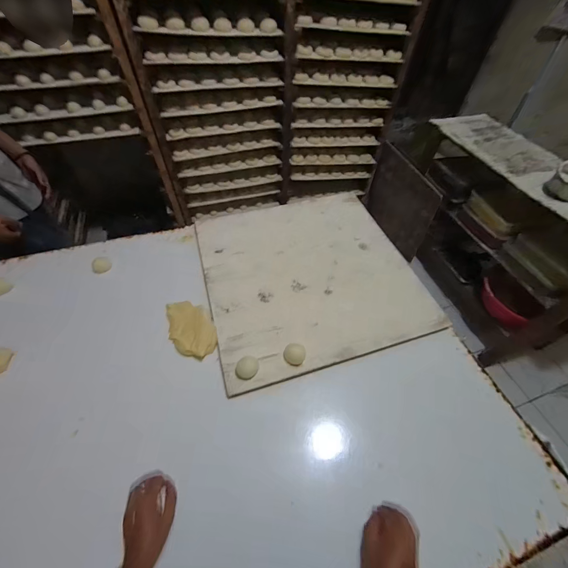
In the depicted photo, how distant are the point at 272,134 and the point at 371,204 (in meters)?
0.909

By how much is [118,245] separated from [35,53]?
2.718 ft

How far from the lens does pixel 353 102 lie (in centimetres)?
144.6

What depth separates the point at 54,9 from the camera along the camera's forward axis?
37.66 inches

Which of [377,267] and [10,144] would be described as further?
[10,144]

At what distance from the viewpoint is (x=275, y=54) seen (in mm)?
1188

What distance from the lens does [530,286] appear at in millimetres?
1191

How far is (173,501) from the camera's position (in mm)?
480

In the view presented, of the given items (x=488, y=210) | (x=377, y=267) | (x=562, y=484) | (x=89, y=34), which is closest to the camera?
(x=562, y=484)

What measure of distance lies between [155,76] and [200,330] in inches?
44.86

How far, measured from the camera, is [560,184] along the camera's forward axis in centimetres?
102.5

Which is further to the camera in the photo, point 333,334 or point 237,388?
point 333,334

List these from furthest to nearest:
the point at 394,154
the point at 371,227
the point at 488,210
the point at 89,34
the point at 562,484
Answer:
the point at 394,154 > the point at 488,210 > the point at 89,34 > the point at 371,227 > the point at 562,484

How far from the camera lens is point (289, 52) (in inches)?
47.36

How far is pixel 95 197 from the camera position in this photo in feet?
6.859

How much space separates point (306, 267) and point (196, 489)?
1.887ft

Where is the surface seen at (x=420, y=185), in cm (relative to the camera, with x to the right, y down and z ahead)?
(73.7, -53.3, 149.3)

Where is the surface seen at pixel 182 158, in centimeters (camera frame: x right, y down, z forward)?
(-51.9, -64.6, 142.2)

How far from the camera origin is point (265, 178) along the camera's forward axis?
165.6 centimetres

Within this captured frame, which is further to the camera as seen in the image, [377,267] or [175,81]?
[175,81]

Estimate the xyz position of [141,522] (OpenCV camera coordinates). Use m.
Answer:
(-0.220, 0.369, 0.428)

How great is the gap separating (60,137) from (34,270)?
810 mm

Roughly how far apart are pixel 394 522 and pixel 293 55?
1593 millimetres
